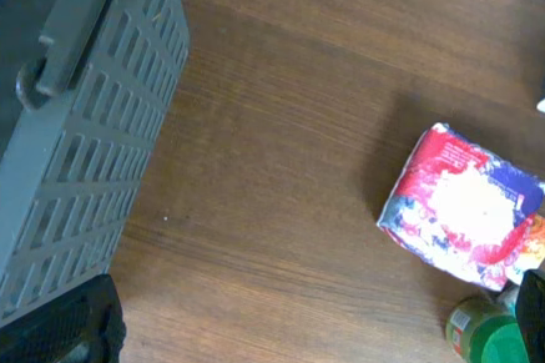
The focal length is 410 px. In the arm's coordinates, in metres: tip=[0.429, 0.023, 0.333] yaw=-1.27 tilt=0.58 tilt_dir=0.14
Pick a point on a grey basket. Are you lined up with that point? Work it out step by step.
Grey basket: pixel (72, 51)
Where the gripper would land: (288, 220)
Error right in the image ≈ -0.097 m
Error up in the image ≈ 0.083 m
Image right, in the arm's axes = (cos(yaw), sin(yaw)) = (cos(-1.27), sin(-1.27)) = (0.296, -0.955)
Image up, in the arm's axes = (-sin(yaw), cos(yaw)) = (0.955, 0.296)
Move = error right × image right + error up × image up = -0.097 × (0.296, -0.955) + 0.083 × (0.955, 0.296) = (0.051, 0.117) m
Target = tip + move = (0.429, 0.023) + (0.051, 0.117) = (0.480, 0.140) m
Length of the move = √(0.051² + 0.117²) = 0.128 m
Lined up (within 0.02 m)? 0.128 ≥ 0.02, so no
